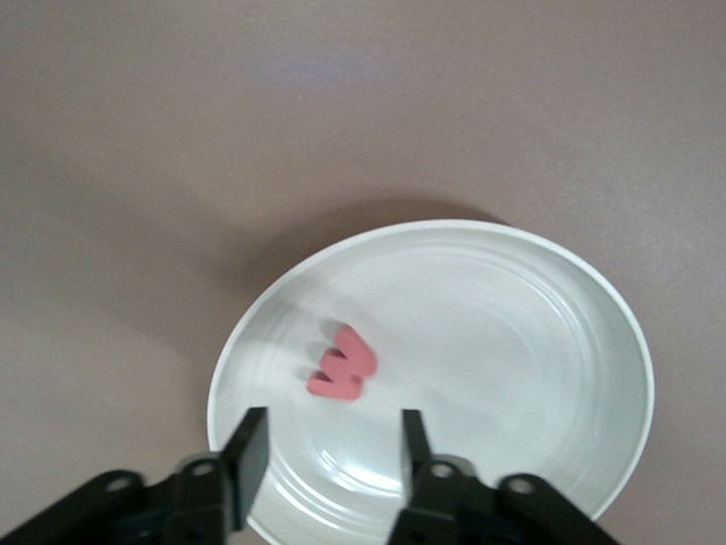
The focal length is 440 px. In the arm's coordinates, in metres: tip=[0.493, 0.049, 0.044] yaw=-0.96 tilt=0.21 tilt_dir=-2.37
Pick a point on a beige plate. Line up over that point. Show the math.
Beige plate: at (546, 341)
Where the gripper would land: (338, 379)
Error right in the picture ≈ 0.096 m
Error up in the picture ≈ 0.015 m
Picture right, in the arm's axes = (cos(yaw), sin(yaw)) = (cos(-0.96), sin(-0.96)) = (0.574, -0.819)
Picture up, in the arm's axes = (-sin(yaw), cos(yaw)) = (0.819, 0.574)
Move = error right × picture right + error up × picture up = 0.096 × (0.574, -0.819) + 0.015 × (0.819, 0.574) = (0.067, -0.070) m
Target = tip + move = (0.493, 0.049) + (0.067, -0.070) = (0.560, -0.021) m
Distance to move = √(0.067² + (-0.070)²) = 0.097 m
Lined up before moving (within 0.02 m)? 0.097 ≥ 0.02, so no
